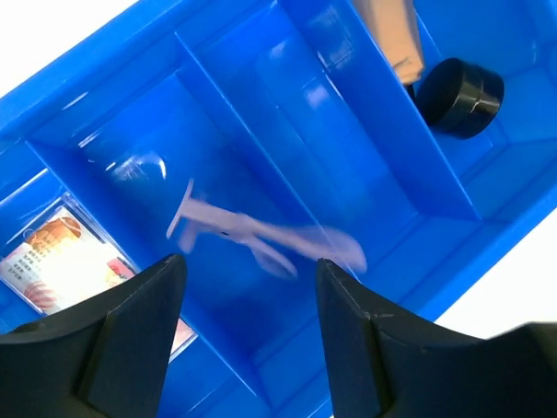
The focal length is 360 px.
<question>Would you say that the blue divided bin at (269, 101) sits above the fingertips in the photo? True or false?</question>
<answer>true</answer>
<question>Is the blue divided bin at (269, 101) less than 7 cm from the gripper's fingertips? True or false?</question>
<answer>false</answer>
